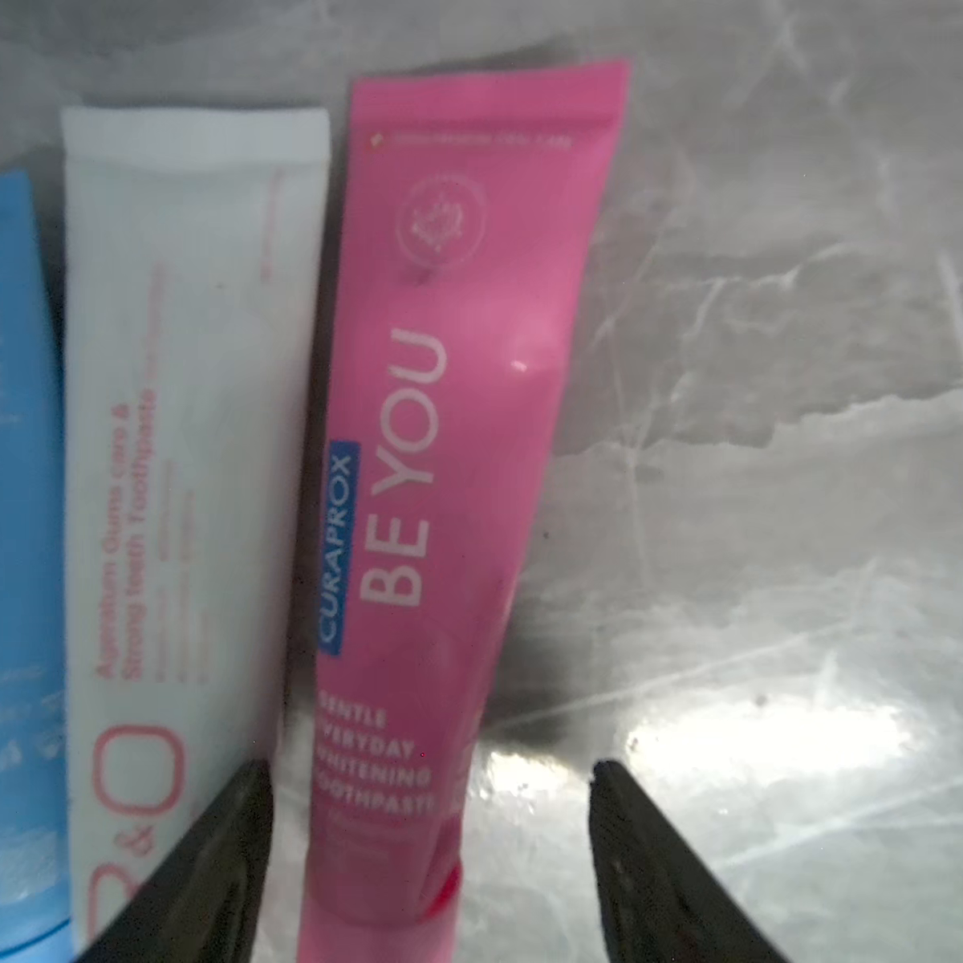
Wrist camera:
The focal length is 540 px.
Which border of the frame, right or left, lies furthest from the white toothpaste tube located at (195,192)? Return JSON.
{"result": "right"}
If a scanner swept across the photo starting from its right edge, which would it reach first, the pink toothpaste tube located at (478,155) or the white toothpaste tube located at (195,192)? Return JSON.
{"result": "the pink toothpaste tube"}
